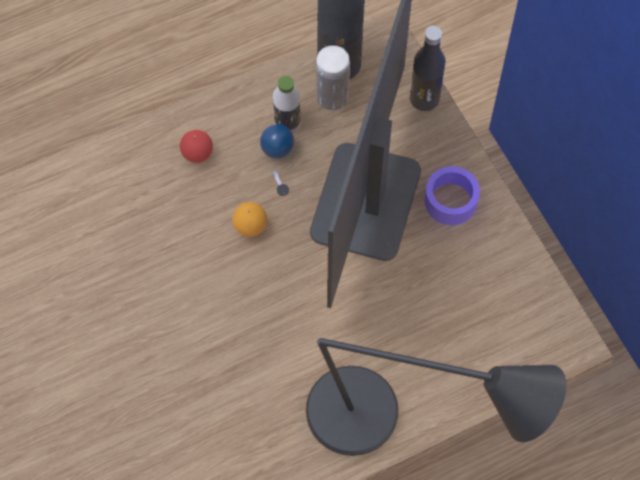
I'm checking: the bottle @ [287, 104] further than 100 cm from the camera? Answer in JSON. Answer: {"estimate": true}
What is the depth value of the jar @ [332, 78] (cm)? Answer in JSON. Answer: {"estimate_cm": 265}
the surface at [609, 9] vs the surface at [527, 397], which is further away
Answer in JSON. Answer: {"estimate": "surface at [609, 9]"}
